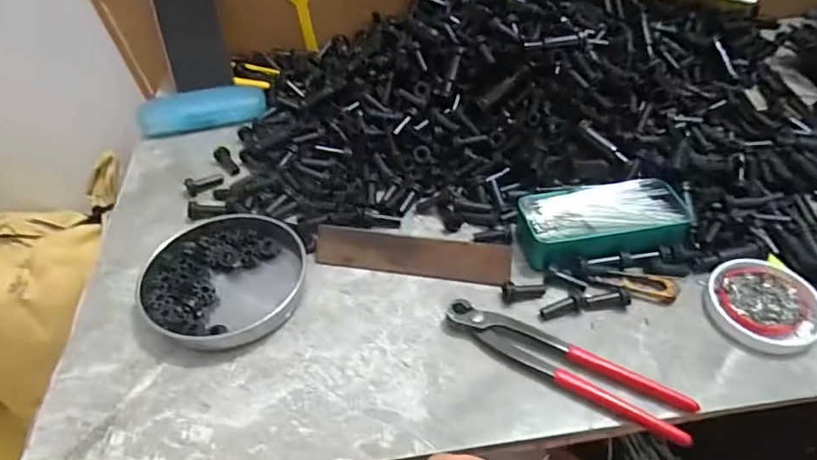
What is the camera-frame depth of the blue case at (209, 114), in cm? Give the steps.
Opposite edges: (136, 120), (267, 102)
Physical size parallel to the image plane ≈ 16.3 cm
Size in pixels = √((267 − 136)² + (120 − 102)²) = 132 px
Focal length ≈ 520 px
Distance from the camera = focal length × physical size ÷ size in pixels = 520 × 16.3 ÷ 132 = 64.2 cm
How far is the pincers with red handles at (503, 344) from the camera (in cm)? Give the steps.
Opposite edges: (446, 319), (689, 435)
Physical size parallel to the image plane ≈ 21.0 cm
Size in pixels = √((689 − 446)² + (435 − 319)²) = 269 px
Distance from the camera = focal length × physical size ÷ size in pixels = 520 × 21.0 ÷ 269 = 40.6 cm
